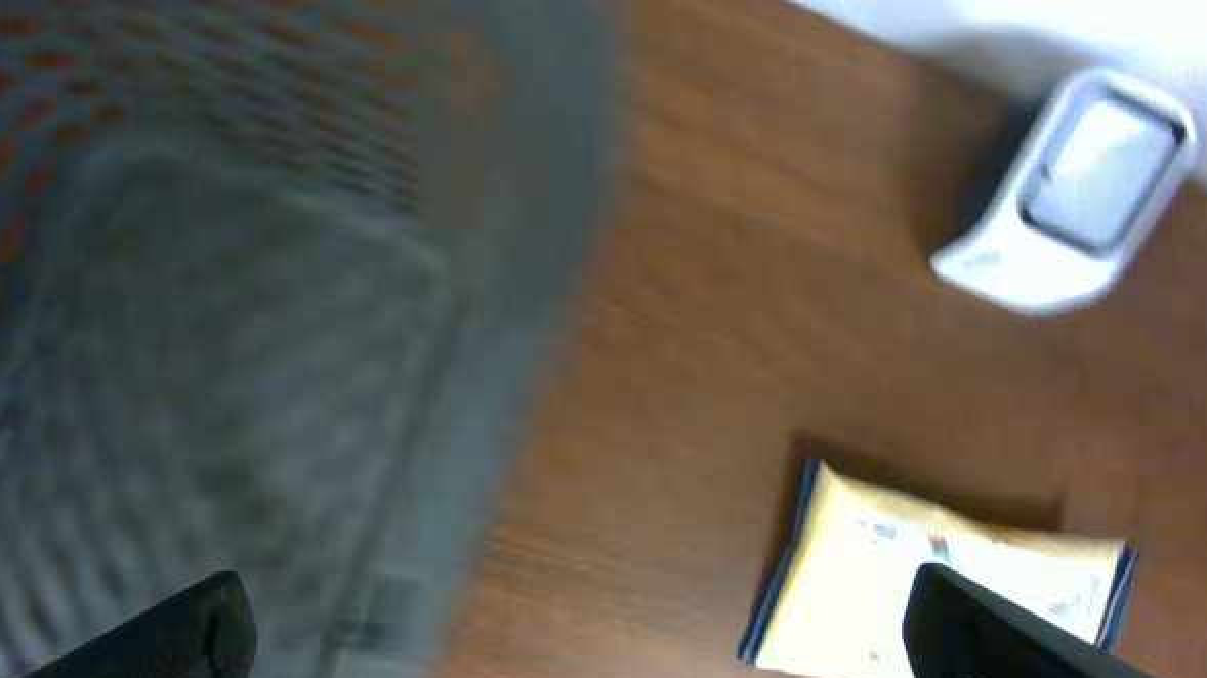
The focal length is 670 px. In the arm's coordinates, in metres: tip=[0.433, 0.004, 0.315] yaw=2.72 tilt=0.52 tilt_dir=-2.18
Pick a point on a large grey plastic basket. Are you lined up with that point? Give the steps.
Large grey plastic basket: at (265, 191)
Where the gripper would land: (527, 453)
Offset right in the picture ≈ -0.150 m
Offset up in the picture ≈ 0.149 m
Picture right, in the arm's axes = (cos(yaw), sin(yaw)) = (cos(2.72), sin(2.72)) = (-0.912, 0.409)
Picture up, in the arm's axes = (-sin(yaw), cos(yaw)) = (-0.409, -0.912)
Move = offset right * picture right + offset up * picture up = -0.150 * (-0.912, 0.409) + 0.149 * (-0.409, -0.912) = (0.076, -0.197) m
Goal = tip + move = (0.433, 0.004) + (0.076, -0.197) = (0.509, -0.193) m
Distance to move = sqrt(0.076^2 + (-0.197)^2) = 0.211 m
Lined up (within 0.02 m)? 0.211 >= 0.02, so no
